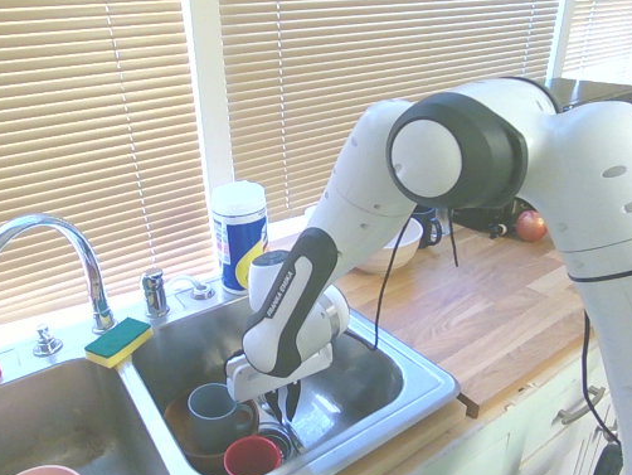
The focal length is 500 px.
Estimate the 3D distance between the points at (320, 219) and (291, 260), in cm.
6.4
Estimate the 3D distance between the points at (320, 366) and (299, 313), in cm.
31.4
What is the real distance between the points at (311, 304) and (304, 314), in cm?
1.9
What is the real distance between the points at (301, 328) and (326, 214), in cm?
16.0
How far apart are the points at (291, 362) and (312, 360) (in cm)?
23.4
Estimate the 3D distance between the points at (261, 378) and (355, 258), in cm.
35.7
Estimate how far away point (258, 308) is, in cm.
80.5
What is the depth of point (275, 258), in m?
0.791
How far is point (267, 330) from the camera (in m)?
0.679
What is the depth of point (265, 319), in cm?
68.1
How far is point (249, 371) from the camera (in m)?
0.843
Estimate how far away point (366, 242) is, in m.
0.599
